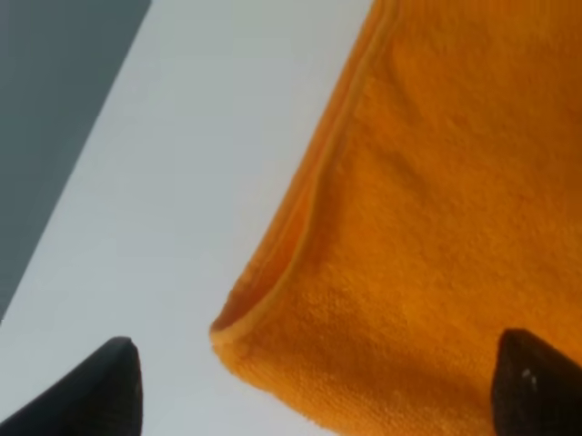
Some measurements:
Query: Please report the distance between the lens and the table at (200, 136). I need it in cm. Answer "NOT_FOUND" if you can't see it.
Result: 25.9 centimetres
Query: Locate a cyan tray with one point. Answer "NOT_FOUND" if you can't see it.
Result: NOT_FOUND
